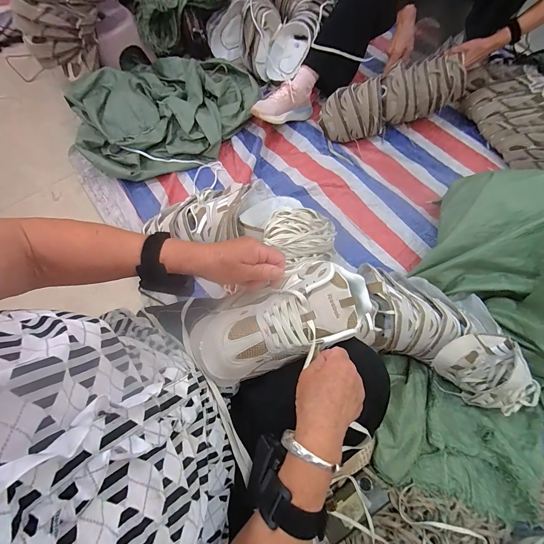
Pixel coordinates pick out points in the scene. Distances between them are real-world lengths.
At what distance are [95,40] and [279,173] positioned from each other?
0.773 m

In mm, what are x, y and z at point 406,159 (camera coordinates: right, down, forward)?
(479, -401, 1032)

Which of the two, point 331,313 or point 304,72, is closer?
point 331,313

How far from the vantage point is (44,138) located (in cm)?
115.2

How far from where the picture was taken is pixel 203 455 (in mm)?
279

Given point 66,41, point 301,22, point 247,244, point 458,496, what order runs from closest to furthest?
point 247,244 → point 458,496 → point 66,41 → point 301,22

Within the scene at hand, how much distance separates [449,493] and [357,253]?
2.029 ft

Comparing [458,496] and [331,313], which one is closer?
[331,313]

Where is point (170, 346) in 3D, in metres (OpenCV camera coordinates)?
(-0.134, 0.099, 0.384)

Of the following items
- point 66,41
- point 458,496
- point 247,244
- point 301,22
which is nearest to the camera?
point 247,244

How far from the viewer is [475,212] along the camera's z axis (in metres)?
0.744

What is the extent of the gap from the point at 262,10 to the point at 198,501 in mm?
1412

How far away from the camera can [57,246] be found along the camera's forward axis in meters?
0.318

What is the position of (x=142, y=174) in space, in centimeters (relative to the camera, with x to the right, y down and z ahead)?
(-44.2, -33.3, 98.8)

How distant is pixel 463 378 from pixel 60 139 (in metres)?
1.543

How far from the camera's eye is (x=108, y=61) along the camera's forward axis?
1.109 meters

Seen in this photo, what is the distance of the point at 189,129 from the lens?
1.012 meters

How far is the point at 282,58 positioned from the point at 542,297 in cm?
119.1

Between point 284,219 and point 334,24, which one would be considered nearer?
point 284,219

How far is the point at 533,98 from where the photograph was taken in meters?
0.929

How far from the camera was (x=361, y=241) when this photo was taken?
2.984 feet

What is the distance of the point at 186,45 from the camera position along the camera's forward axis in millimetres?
1201

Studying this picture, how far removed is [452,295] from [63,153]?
56.37 inches
